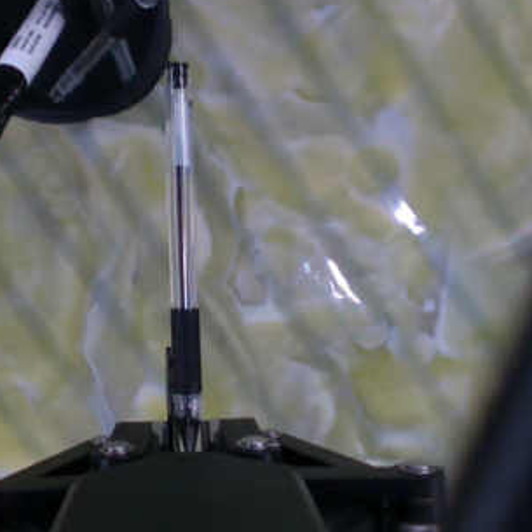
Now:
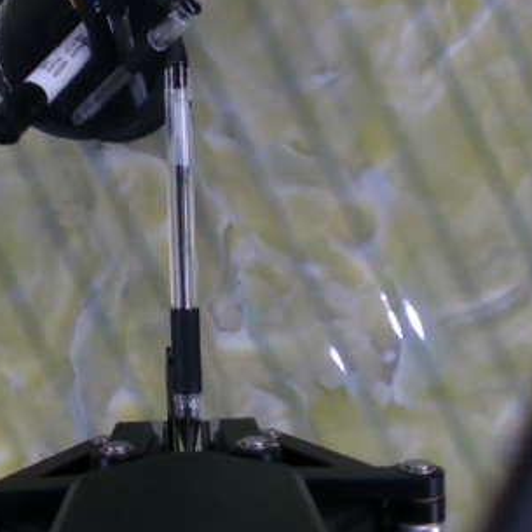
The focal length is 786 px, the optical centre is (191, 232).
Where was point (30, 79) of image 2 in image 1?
[2, 61]
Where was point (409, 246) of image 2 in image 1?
[436, 186]
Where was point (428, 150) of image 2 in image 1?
[445, 79]
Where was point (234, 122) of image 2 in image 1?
[230, 76]
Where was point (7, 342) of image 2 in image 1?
[15, 351]
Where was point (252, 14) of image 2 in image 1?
out of view
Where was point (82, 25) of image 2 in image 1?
out of view
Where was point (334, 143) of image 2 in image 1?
[342, 85]
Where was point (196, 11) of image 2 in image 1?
out of view
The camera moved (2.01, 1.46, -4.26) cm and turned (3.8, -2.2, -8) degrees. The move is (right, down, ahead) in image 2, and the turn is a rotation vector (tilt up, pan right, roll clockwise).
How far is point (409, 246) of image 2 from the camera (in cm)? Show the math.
Same point in image 1: (436, 186)
Lens distortion: small
Without the rotation = (436, 186) rotated by (-3.8, 2.2, 8) degrees = (470, 275)
Shift in x = 470 - 409 = 61 px
Pixels from centre = 470 - 191 = 279 px
Depth = (focal length × move right - pixels from centre × move ahead) / shift = (786 × 2.01 - 279 × (-4.26)) / 61 = (1579.86 - (-1188.54)) / 61 = 2768.4 / 61 = 45.4 cm
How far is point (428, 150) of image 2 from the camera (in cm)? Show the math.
Same point in image 1: (445, 79)
Lens distortion: small
Without the rotation = (445, 79) rotated by (-3.8, 2.2, 8) degrees = (492, 170)
Shift in x = 492 - 428 = 64 px
Pixels from centre = 492 - 191 = 301 px
Depth = (focal length × move right - pixels from centre × move ahead) / shift = (786 × 2.01 - 301 × (-4.26)) / 64 = (1579.86 - (-1282.26)) / 64 = 2862.12 / 64 = 44.7 cm
